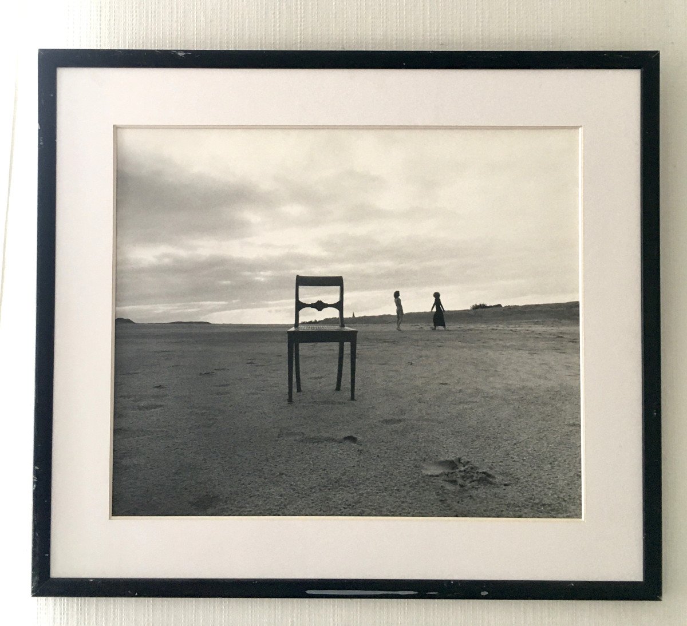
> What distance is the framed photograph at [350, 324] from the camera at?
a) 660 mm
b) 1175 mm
a)
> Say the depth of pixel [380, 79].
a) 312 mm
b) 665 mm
b)
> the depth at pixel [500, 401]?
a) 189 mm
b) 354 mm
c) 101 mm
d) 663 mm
d)
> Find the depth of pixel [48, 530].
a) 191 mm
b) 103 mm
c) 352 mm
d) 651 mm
d)
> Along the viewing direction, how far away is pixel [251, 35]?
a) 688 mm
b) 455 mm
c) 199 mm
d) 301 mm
a)
